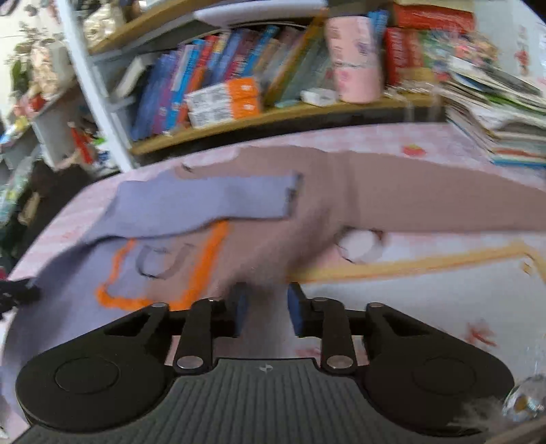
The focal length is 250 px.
Input: Which is more close to camera, the surface at [185, 129] or the surface at [65, 296]?
Output: Going with the surface at [65, 296].
Input: How far away does the surface at [293, 194] sit from the point where this was shot?
Output: The depth is 26.6 cm.
Input: If I'm looking through this camera, how far away is the surface at [114, 124]?
Output: I'd say 49.7 cm.
Input: What's the distance from my viewpoint to the surface at [189, 113]?
Output: Depth: 48.3 cm.
Input: Estimate the camera's range to the surface at [200, 72].
Output: Estimated at 47.1 cm.
